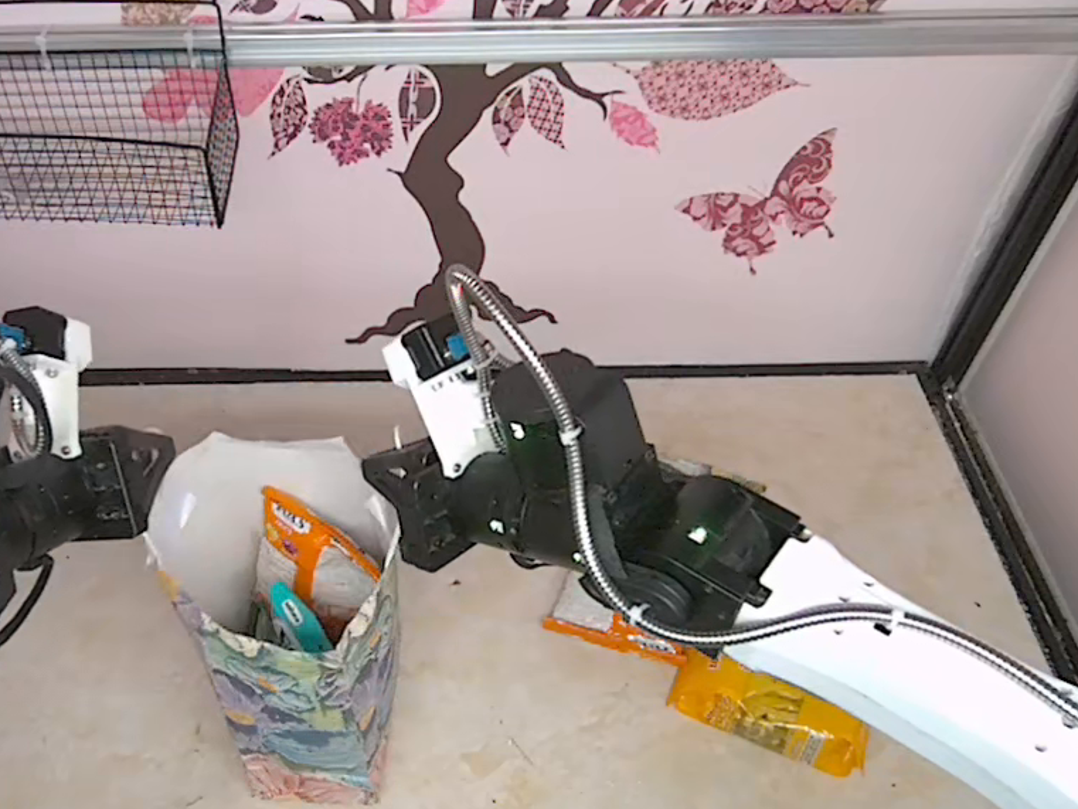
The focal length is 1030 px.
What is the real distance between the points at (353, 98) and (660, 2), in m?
0.303
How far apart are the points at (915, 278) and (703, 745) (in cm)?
64.4
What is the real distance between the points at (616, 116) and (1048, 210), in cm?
47.0
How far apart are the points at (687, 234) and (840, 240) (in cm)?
18.4
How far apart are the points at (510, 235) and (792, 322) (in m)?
0.368
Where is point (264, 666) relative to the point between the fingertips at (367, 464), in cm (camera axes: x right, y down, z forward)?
-7.2, 14.1, 0.4
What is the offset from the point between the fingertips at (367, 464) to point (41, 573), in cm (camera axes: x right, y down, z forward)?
-19.4, 6.7, -8.5
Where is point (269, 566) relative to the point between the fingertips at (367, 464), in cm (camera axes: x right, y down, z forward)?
-9.5, 8.8, 18.5
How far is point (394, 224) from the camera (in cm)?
111.9
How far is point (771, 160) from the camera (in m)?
1.086
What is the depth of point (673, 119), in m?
1.043
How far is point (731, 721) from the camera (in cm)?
91.9
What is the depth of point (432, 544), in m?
0.623
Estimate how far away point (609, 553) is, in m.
0.536
